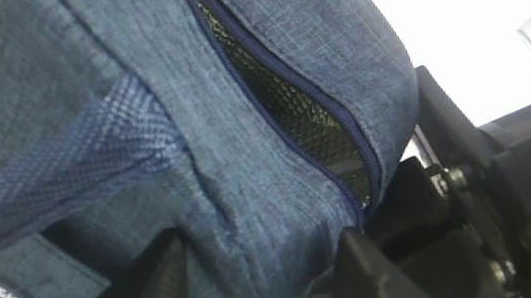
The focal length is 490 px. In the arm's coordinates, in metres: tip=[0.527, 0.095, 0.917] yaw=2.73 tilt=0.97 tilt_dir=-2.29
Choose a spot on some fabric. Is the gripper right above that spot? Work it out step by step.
Fabric: at (65, 21)
Spot straight below the gripper: (264, 279)
Offset right in the image ~ -0.056 m
Offset up in the image ~ 0.038 m
Image right, in the arm's axes = (cos(yaw), sin(yaw)) = (cos(2.73), sin(2.73)) = (-0.916, 0.400)
Image up, in the arm's axes = (-sin(yaw), cos(yaw)) = (-0.400, -0.916)
Move = offset right * image right + offset up * image up = -0.056 * (-0.916, 0.400) + 0.038 * (-0.400, -0.916) = (0.036, -0.057) m
Target = tip + move = (0.527, 0.095) + (0.036, -0.057) = (0.563, 0.038) m
Distance to move = sqrt(0.036**2 + (-0.057)**2) = 0.067 m
Lined up (within 0.02 m)? 0.067 >= 0.02, so no
